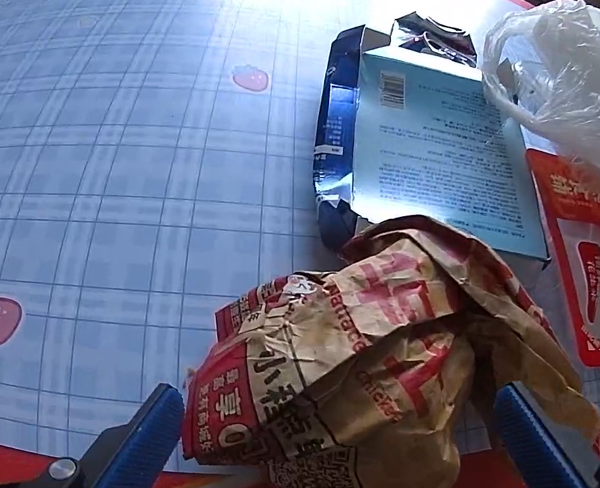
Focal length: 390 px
Of the crumpled paper bag at [372, 375] and the counter at [57, 141], the one sitting further away is the counter.
The point at [115, 278] lies at roughly seven inches from the camera.
Going straight from the counter at [57, 141] to the crumpled paper bag at [372, 375] covers nine inches.
Taking depth into account, the point at [120, 48] and the point at [197, 179] are six inches apart.
